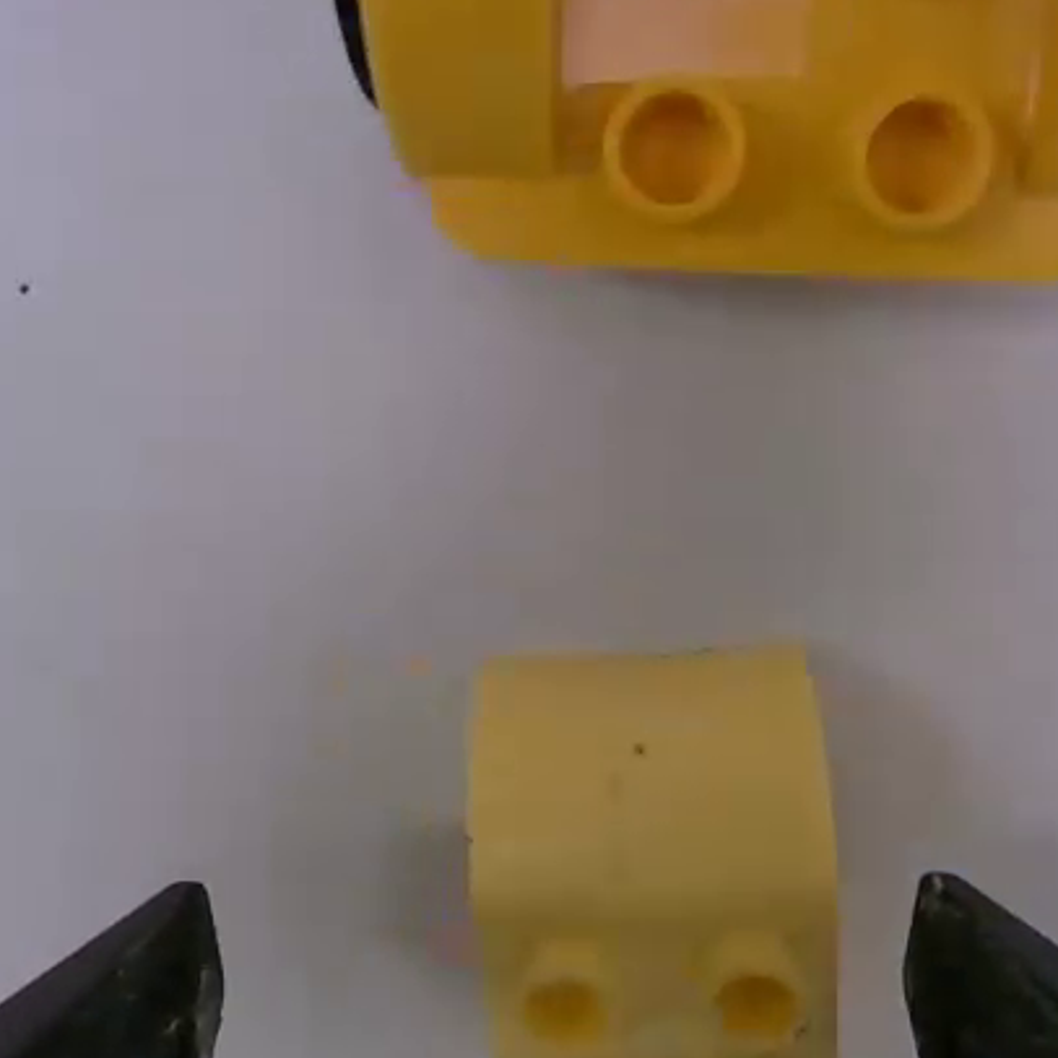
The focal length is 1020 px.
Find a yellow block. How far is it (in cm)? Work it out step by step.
Position in the image: (651, 812)
Edges: (480, 922), (836, 910)
Span in pixels = √((836 - 480)² + (922 - 910)²) = 356 px
Real span ≈ 2.9 cm
Depth = focal length · real span / span in pixels = 1020 · 2.9 / 356 = 8.3 cm
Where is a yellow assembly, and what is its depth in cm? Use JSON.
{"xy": [872, 102], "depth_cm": 6.6}
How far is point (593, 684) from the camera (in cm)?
9.2
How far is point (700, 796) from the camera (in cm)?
8.4
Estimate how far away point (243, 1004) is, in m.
0.117
